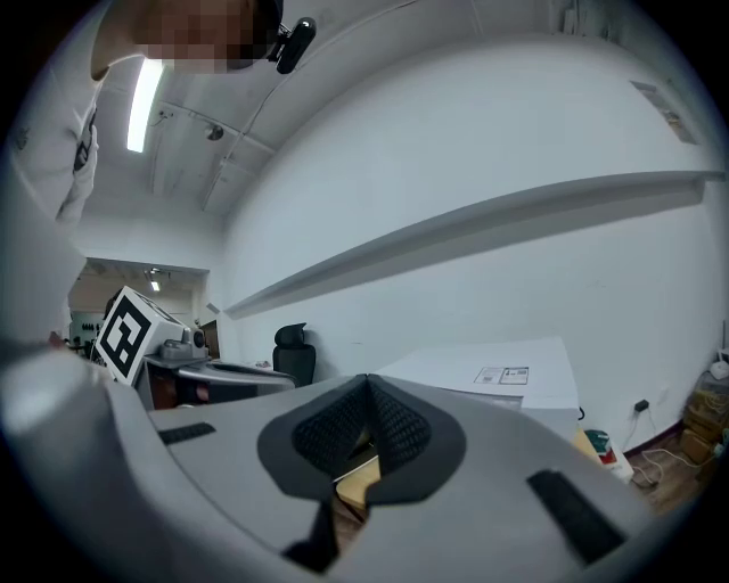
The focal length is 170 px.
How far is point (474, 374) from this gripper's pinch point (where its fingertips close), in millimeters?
311

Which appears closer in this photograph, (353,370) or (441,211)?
(441,211)

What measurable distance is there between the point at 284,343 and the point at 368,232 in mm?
999

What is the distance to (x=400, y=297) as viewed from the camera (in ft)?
2.911

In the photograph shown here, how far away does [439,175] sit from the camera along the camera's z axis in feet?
2.121

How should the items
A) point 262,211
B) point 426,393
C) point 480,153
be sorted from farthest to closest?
1. point 262,211
2. point 480,153
3. point 426,393

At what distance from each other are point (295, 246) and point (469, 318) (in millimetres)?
1140

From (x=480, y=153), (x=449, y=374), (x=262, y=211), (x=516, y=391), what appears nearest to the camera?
(x=516, y=391)

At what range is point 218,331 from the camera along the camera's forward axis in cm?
220.1

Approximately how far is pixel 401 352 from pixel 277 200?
159.0 centimetres

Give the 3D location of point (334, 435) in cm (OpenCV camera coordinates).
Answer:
(-1.6, 6.9, 6.7)

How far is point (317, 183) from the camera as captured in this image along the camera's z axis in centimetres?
106.5

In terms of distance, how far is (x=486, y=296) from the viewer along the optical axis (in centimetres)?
67.0

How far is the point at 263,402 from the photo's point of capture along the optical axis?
0.061 meters

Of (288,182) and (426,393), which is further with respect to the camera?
(288,182)

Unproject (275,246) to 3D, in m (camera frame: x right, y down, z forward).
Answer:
(-0.763, -0.370, 1.292)

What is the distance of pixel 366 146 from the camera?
0.863 meters

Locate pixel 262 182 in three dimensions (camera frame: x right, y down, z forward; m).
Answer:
(-1.220, -1.262, 1.616)

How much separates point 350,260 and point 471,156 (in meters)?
0.832

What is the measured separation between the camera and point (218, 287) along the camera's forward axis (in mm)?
2234

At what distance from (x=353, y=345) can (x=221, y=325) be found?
8.355 ft

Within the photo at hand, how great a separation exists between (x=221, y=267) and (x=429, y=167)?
3123 mm

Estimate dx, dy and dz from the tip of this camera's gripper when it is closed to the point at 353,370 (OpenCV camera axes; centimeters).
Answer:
(-8.2, 44.7, 91.8)

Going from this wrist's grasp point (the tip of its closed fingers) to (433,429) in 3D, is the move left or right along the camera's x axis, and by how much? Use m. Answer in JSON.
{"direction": "right", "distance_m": 0.030}

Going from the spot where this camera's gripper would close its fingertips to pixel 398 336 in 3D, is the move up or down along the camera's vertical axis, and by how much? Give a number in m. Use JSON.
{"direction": "down", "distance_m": 0.185}

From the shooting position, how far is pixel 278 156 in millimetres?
1487

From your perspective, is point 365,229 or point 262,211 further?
point 262,211
